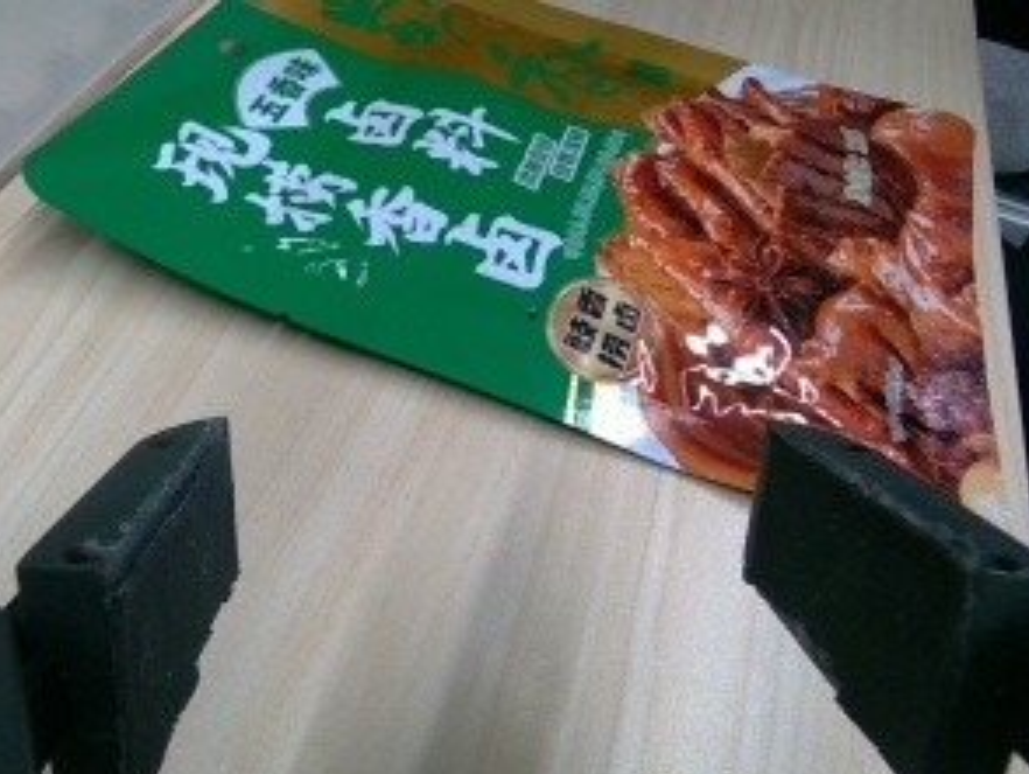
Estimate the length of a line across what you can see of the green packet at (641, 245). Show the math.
Real span ≈ 23.1 cm
Edge pixels: (104, 101), (983, 337)
Span in pixels = √((983 - 104)² + (337 - 101)²) = 910 px
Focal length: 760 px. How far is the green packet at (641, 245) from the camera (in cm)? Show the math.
Distance = focal length × real span / span in pixels = 760 × 23.1 / 910 = 19.3 cm
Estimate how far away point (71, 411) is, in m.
0.162
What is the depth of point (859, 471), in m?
0.083
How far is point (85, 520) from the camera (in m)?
0.071
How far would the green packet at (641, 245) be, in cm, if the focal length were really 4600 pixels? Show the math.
Distance = focal length × real span / span in pixels = 4600 × 23.1 / 910 = 116.8 cm
